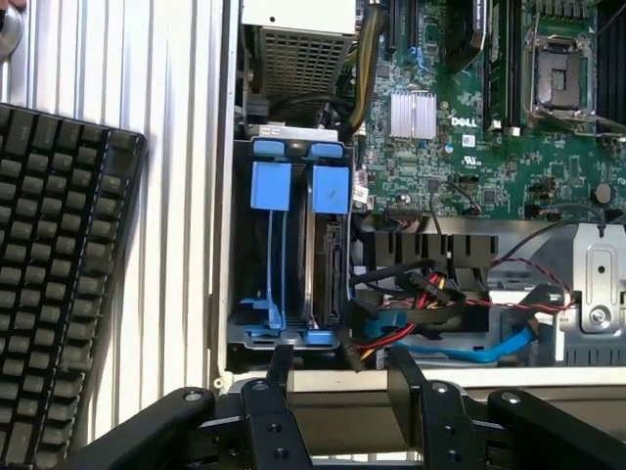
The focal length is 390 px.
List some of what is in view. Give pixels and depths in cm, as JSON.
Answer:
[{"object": "black keyboard", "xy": [60, 274], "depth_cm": 31.9}, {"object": "disk", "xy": [329, 256], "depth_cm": 22.5}]

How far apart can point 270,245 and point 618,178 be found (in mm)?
385

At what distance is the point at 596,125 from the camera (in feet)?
1.28

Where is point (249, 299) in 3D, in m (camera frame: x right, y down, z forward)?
(-0.041, 0.039, 0.250)

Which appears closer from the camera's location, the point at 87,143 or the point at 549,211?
the point at 87,143

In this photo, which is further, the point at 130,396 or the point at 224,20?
the point at 130,396

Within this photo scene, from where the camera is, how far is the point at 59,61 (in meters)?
0.36

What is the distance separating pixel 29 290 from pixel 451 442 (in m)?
0.36

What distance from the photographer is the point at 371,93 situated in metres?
0.29

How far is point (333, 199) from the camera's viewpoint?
220 mm

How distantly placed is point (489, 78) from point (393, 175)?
136mm

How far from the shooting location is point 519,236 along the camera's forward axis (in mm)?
391

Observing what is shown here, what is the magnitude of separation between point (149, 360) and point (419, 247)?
0.883 ft

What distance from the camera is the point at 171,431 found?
86 mm

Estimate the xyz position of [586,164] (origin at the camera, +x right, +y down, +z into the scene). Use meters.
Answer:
(0.282, -0.078, 0.392)

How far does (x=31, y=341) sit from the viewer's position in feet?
1.05

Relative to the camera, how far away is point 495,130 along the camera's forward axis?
0.37 m

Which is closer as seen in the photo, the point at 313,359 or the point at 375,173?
the point at 313,359
